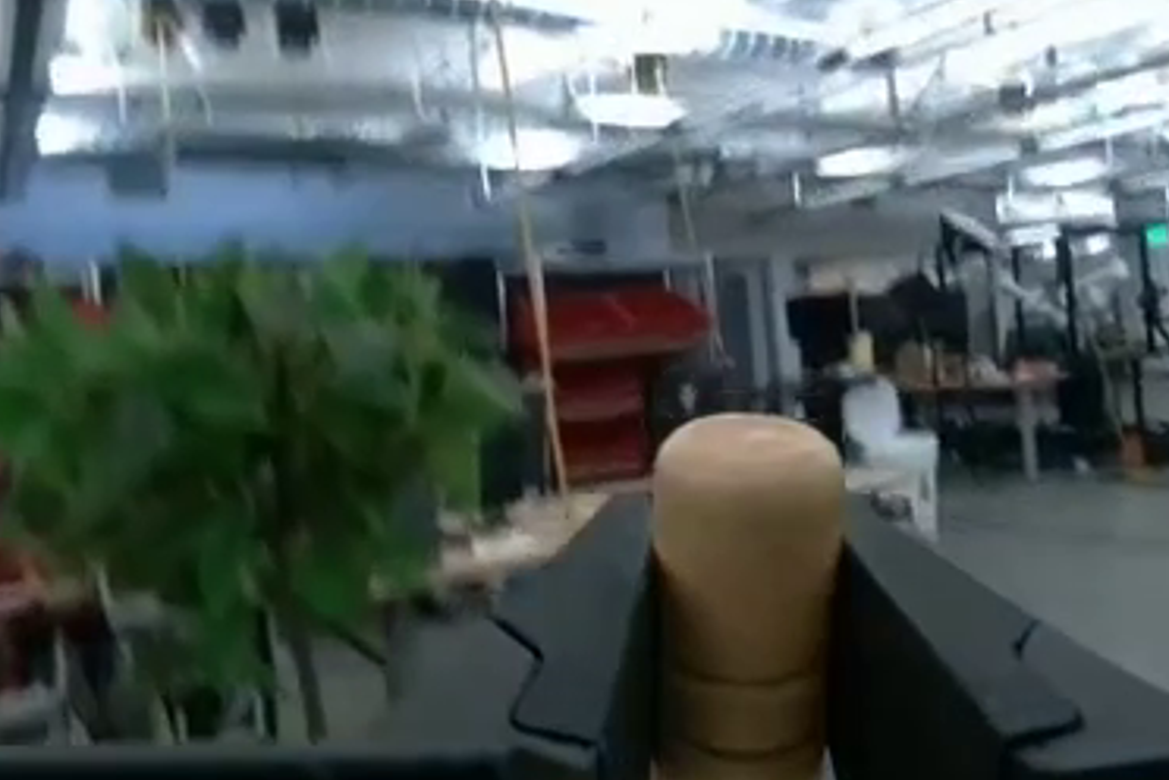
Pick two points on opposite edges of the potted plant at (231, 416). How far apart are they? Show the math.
True span: about 15.6 cm
Edges: (116, 592), (338, 256)
Span in pixels = sqrt((338 - 116)^2 + (592 - 256)^2) = 403 px
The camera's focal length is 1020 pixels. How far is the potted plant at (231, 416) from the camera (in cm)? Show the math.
Depth = focal length * true span / span in pixels = 1020 * 15.6 / 403 = 39.5 cm
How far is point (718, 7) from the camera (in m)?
4.860
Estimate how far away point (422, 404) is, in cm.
42.4
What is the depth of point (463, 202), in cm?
515.8
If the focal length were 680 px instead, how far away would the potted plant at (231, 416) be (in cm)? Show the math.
Depth = focal length * true span / span in pixels = 680 * 15.6 / 403 = 26.3 cm
